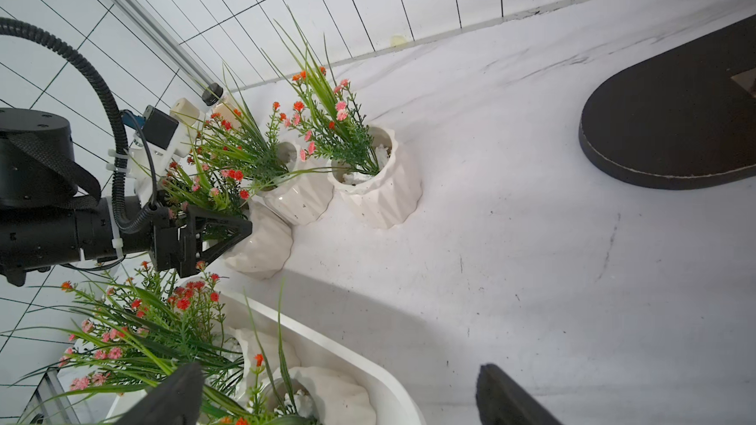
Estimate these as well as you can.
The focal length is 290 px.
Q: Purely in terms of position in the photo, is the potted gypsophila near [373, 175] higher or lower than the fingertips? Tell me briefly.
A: In the photo, the potted gypsophila near [373, 175] appears higher than the fingertips.
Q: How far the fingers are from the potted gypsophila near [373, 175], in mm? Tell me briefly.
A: The distance from the fingertips to the potted gypsophila near [373, 175] is 229 mm.
